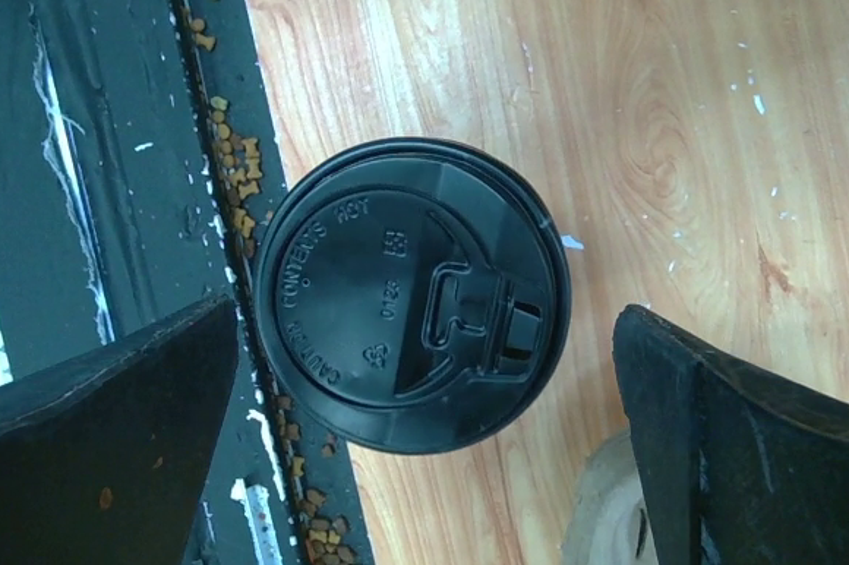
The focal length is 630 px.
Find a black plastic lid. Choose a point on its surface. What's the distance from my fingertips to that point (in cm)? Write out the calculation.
Where the fingertips would meet: pixel (423, 312), depth ≈ 14.9 cm
Black plastic lid: pixel (414, 287), depth ≈ 16.6 cm
Forward = object depth - fingertip depth = 16.6 - 14.9 = 1.7 cm
Right of the fingertips ≈ -0.3 cm
Down from the fingertips ≈ -0.4 cm
Straight-line distance = √(forward² + right² + down²) = √(1.7² + (-0.3)² + (-0.4)²) = 1.8 cm
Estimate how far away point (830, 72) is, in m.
0.268
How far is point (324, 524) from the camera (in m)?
0.308
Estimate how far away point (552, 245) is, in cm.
16.5
